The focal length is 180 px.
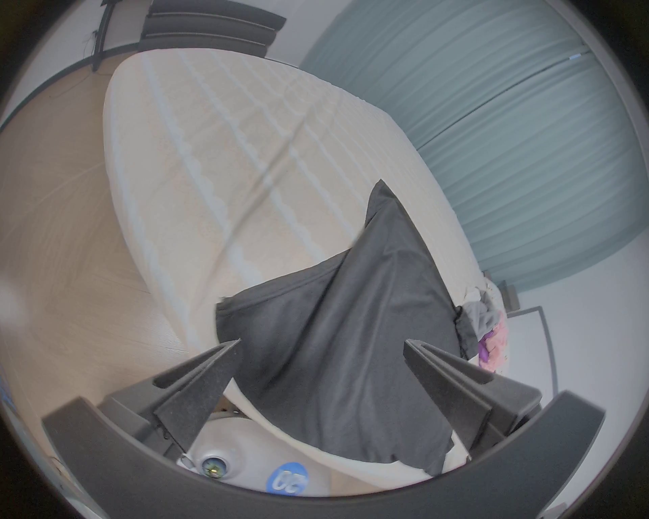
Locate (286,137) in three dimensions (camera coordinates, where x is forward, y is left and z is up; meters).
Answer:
(0.235, 0.058, 0.190)

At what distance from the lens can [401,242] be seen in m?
0.315

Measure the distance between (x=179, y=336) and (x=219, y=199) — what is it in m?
0.128

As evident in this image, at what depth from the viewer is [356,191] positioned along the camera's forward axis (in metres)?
0.297

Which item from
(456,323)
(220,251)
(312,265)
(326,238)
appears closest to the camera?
(220,251)

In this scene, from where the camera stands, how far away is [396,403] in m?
0.188

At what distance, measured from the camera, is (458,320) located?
37.9cm

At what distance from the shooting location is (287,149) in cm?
22.7

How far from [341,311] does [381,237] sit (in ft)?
0.484

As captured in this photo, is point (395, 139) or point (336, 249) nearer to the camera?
point (336, 249)

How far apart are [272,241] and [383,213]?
206 mm

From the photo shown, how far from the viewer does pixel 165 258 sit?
0.371ft

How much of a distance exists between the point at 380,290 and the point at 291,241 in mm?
141

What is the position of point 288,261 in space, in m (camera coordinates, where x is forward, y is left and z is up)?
(0.175, 0.036, -0.002)

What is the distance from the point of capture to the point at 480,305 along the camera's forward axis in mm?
480

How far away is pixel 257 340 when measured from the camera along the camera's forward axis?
12.7 centimetres

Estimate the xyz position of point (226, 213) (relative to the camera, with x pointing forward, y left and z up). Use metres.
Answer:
(0.152, 0.093, 0.044)

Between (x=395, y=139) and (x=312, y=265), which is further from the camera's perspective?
(x=395, y=139)

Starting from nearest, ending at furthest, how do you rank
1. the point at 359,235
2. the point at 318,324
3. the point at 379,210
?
the point at 318,324
the point at 359,235
the point at 379,210

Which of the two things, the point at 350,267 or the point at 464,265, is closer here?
the point at 350,267

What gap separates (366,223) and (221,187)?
211 mm

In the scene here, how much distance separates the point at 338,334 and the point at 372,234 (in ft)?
0.495

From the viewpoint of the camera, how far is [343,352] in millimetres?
169
